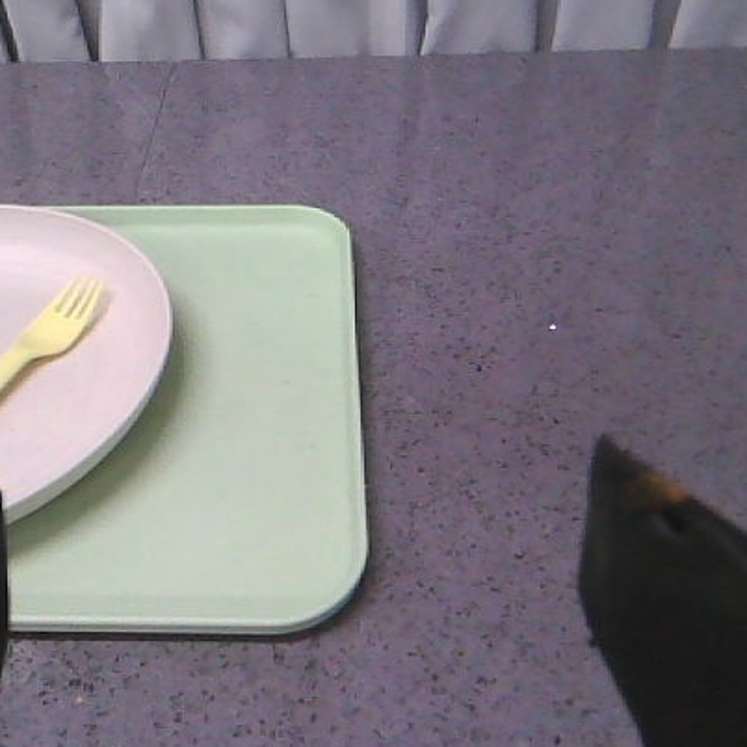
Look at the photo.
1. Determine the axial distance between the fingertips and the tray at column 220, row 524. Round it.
20cm
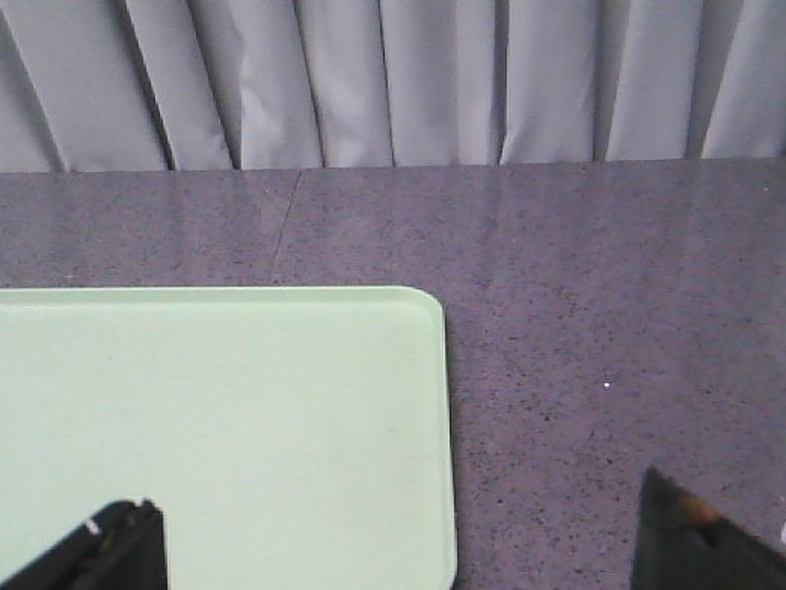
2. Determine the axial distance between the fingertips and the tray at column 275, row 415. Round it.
29cm
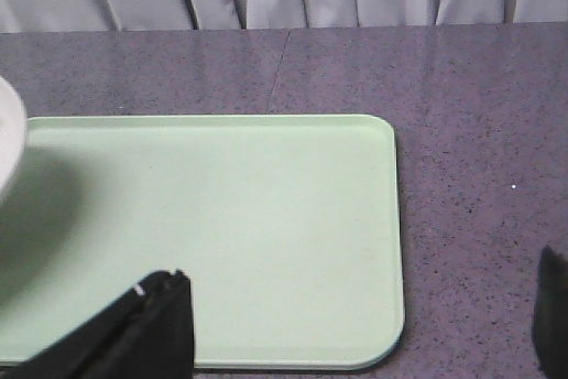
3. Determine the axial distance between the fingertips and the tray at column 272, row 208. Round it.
29cm
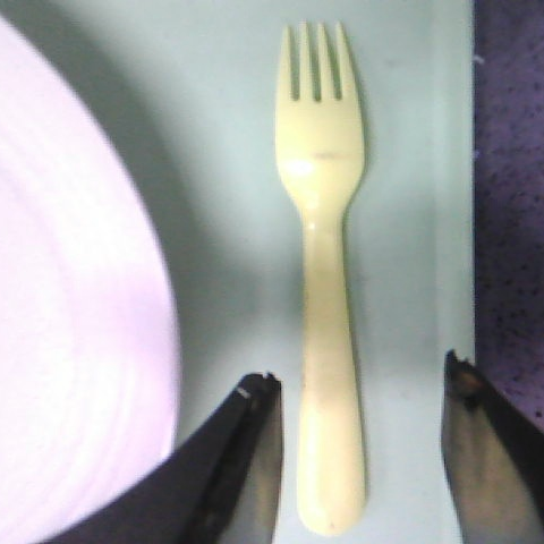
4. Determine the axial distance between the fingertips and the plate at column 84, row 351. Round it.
5cm
